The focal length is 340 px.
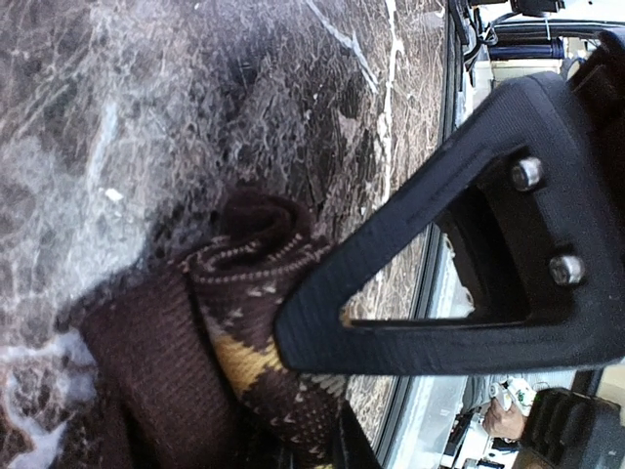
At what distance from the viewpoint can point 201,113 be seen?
74 millimetres

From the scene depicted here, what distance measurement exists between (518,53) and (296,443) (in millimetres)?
852

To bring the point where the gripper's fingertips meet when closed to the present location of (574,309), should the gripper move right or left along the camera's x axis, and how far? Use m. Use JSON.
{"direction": "right", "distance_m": 0.057}

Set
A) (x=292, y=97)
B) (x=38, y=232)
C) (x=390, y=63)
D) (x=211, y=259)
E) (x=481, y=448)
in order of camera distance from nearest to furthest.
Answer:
1. (x=38, y=232)
2. (x=211, y=259)
3. (x=292, y=97)
4. (x=390, y=63)
5. (x=481, y=448)

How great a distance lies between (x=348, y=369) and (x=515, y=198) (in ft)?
0.169

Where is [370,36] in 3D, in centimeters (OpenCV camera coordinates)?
(3.2, -9.7, 14.2)

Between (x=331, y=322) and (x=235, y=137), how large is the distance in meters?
0.052

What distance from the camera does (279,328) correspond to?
0.212 feet

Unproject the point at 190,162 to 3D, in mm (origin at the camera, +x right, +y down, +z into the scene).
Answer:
(-26, -17, 73)

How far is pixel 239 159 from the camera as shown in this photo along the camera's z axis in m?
0.086

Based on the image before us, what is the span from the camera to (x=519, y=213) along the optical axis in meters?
0.064

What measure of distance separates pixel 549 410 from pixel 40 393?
138 mm

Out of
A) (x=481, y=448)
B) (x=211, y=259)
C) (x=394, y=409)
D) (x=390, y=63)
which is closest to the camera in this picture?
(x=211, y=259)

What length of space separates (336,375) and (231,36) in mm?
88

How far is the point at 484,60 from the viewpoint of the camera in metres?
0.555

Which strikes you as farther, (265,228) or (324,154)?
(324,154)

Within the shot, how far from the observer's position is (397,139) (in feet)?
0.572

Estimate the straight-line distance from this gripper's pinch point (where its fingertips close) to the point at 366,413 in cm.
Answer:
10.4

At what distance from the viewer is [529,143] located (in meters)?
0.057

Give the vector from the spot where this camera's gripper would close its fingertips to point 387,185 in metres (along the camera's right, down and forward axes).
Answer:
(0.040, -0.077, 0.075)

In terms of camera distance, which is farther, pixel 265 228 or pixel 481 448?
pixel 481 448

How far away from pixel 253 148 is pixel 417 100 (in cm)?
15.6

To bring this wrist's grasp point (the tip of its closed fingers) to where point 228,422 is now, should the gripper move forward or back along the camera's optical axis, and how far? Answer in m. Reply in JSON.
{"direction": "back", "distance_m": 0.026}

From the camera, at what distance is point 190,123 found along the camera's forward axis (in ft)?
0.236

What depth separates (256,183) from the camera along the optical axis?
0.091 meters

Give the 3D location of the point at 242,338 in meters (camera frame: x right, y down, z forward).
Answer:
(-0.012, 0.020, 0.062)

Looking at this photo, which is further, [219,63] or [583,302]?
[219,63]
